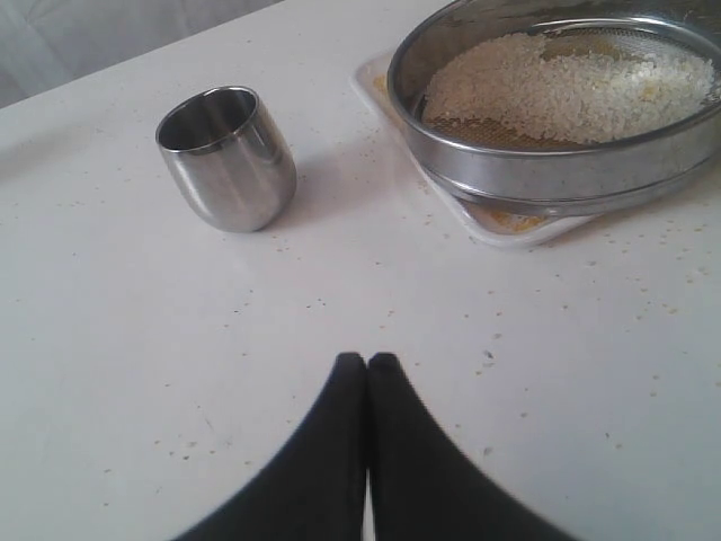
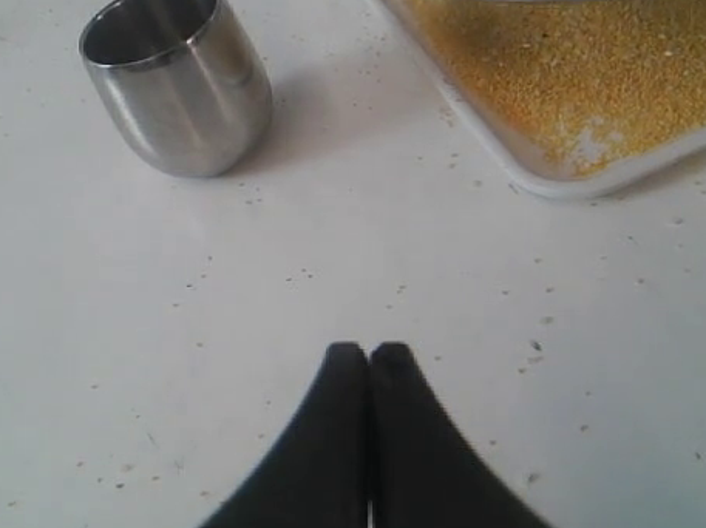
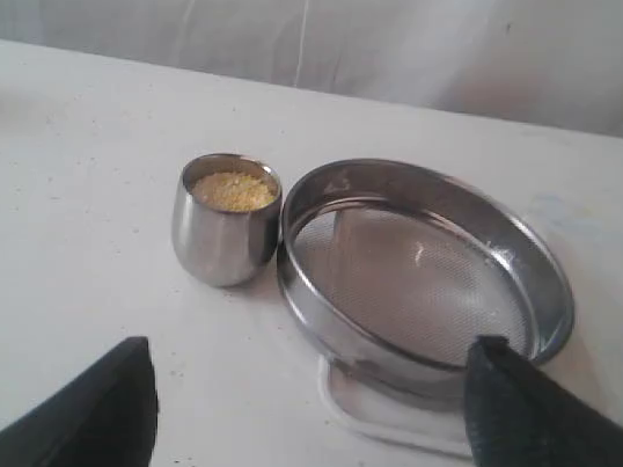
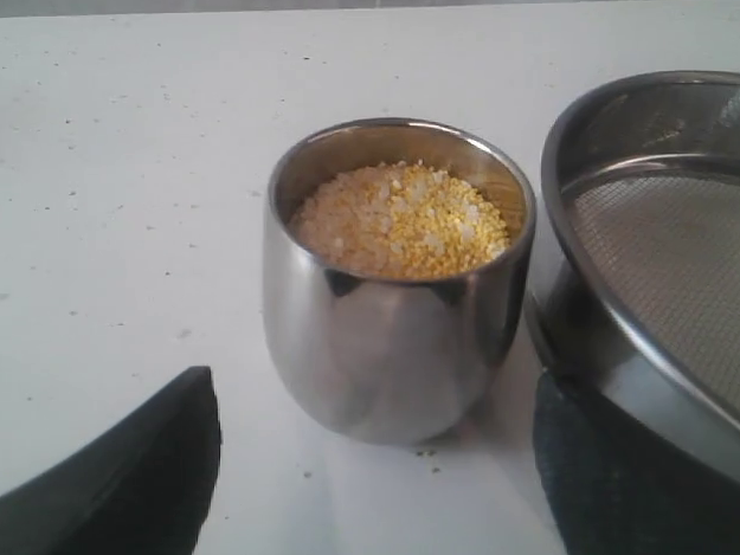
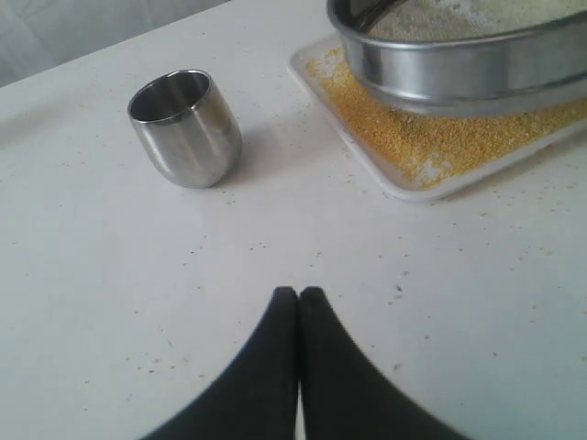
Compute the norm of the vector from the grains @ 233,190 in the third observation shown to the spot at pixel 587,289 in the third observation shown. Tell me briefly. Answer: Just about 0.309 m.
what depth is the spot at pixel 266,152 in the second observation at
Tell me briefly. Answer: Depth: 0.371 m.
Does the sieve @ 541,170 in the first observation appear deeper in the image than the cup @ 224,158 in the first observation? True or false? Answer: False
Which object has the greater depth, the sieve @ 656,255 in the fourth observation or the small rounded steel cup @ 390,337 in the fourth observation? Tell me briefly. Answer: The sieve lies farther out.
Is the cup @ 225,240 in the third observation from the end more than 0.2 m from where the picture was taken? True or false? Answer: True
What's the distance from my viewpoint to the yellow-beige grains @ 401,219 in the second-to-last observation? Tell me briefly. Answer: 0.173 m.
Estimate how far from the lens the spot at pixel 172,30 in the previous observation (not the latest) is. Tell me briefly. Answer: The depth is 0.393 m.
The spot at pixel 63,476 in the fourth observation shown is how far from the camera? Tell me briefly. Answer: Approximately 0.079 m.
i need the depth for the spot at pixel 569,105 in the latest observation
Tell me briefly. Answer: I'd say 0.328 m.
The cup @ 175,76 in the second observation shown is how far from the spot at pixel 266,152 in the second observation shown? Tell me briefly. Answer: Around 0.068 m, point to point.
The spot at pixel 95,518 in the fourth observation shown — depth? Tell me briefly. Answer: I'd estimate 0.071 m.
